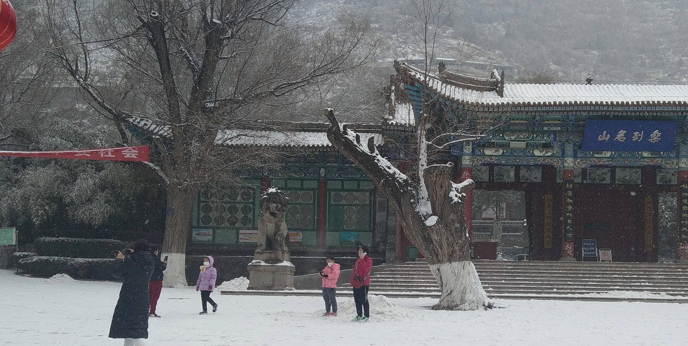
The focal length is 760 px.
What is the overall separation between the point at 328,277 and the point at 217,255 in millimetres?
10863

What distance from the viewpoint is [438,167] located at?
13875 millimetres

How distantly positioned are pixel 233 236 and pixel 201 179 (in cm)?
446

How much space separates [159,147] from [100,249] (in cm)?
346

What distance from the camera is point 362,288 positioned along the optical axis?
11.4 m

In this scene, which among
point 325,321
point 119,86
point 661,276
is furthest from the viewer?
point 119,86

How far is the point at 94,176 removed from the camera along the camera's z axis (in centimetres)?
2256

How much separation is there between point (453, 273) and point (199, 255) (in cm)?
1084

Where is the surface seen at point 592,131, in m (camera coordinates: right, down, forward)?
(6.61, -1.13, 19.75)

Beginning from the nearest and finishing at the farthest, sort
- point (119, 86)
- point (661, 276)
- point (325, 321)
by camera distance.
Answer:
point (325, 321) < point (661, 276) < point (119, 86)

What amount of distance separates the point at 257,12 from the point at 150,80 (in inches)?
201

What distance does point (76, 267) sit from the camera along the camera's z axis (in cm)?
2113

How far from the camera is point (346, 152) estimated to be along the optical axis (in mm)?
14121

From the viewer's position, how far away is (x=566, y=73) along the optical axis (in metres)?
70.4

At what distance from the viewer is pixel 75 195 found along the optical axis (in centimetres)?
2218

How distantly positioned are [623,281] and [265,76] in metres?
9.90

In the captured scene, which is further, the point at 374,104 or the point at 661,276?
the point at 374,104

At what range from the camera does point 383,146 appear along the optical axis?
21470 millimetres

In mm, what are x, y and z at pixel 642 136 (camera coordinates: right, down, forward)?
(7957, -985, 19670)

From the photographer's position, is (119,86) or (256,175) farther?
(119,86)

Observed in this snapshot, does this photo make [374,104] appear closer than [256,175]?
No

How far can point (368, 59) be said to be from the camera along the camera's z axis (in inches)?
820

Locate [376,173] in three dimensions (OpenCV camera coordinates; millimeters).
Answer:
(606, 1, 14029)
